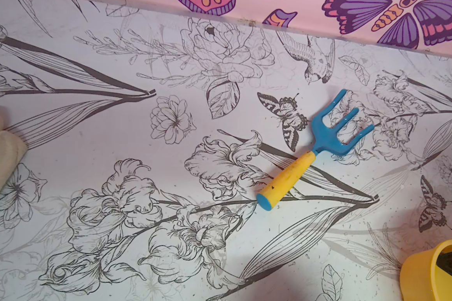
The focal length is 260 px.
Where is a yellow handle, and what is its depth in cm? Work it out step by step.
Pixel: (308, 155)
Edges: (260, 205), (314, 154)
Span in the image = √((314 − 260)² + (205 − 154)²) = 74 px
Physical span ≈ 10.2 cm
Depth = focal length × physical span / span in the image = 260 × 10.2 / 74 = 35.8 cm
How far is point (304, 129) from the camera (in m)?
0.391
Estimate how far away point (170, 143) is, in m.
0.324
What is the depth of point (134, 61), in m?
0.344
